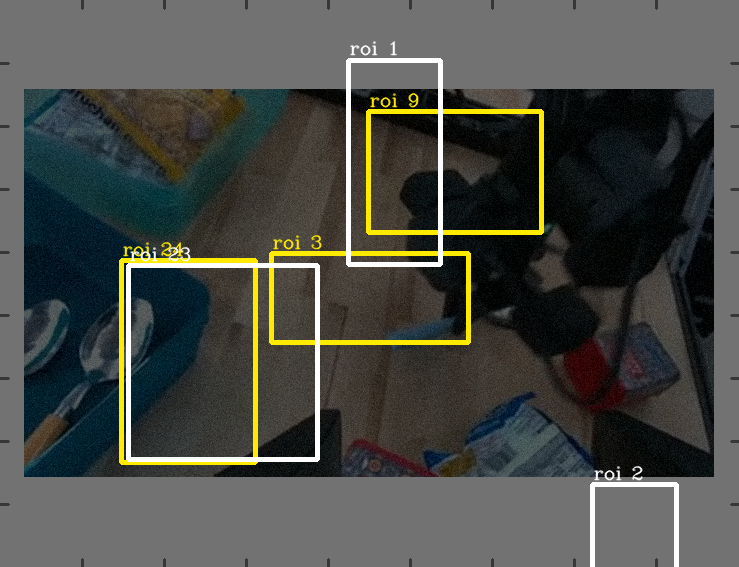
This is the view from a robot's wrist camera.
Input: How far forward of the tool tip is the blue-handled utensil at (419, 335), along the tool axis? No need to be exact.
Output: About 33 cm, forward only.
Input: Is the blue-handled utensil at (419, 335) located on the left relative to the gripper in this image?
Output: yep
